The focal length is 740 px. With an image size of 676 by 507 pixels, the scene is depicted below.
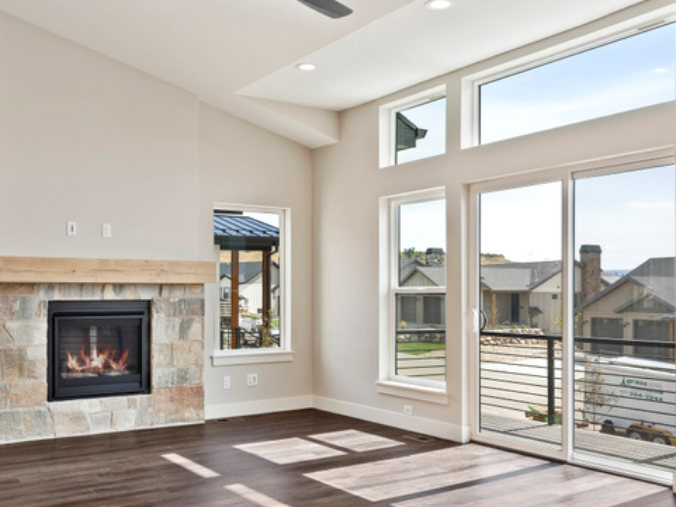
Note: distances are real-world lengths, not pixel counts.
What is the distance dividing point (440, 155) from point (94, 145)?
2955mm

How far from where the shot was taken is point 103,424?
627 centimetres

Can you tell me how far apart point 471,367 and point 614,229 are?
64.5 inches

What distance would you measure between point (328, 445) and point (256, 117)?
10.6 ft

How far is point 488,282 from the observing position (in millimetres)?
5930

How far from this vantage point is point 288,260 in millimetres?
7557

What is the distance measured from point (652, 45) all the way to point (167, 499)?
410 centimetres

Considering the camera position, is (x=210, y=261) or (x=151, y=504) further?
(x=210, y=261)

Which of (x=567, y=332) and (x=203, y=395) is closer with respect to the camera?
(x=567, y=332)

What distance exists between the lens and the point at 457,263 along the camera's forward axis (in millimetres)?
6060

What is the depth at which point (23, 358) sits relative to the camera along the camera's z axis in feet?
19.4

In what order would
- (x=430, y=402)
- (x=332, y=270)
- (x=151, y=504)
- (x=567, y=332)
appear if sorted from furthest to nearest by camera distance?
(x=332, y=270)
(x=430, y=402)
(x=567, y=332)
(x=151, y=504)

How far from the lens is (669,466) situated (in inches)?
181

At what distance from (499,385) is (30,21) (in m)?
4.81

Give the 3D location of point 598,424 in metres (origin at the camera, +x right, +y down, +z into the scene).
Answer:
(1.77, 1.17, 5.05)

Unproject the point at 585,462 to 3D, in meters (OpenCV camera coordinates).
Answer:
(1.70, 1.44, 5.07)

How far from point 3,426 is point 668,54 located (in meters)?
5.51

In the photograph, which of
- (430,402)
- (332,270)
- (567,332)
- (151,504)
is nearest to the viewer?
(151,504)

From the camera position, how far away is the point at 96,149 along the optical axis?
6.39 meters

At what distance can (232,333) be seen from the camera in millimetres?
7321

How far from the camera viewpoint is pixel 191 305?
6.80m

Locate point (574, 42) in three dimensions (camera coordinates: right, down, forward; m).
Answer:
(1.60, -1.43, 5.17)

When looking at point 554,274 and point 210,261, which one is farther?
point 210,261
